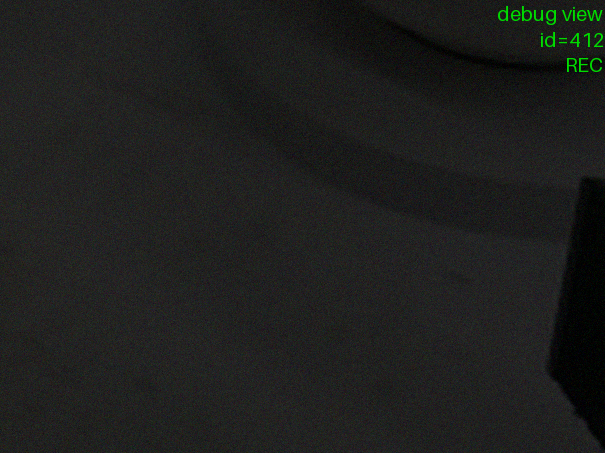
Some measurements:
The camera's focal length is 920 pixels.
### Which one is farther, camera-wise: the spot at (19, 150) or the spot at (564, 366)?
The spot at (19, 150).

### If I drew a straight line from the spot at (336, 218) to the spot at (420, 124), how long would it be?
About 26 mm.

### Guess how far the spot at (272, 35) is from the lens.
About 219 mm.

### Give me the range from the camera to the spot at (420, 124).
About 201 mm.

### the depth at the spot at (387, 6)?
About 191 mm.

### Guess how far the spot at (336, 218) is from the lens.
About 199 mm.

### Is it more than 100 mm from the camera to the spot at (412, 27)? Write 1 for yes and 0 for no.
1

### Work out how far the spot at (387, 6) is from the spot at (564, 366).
About 97 mm.

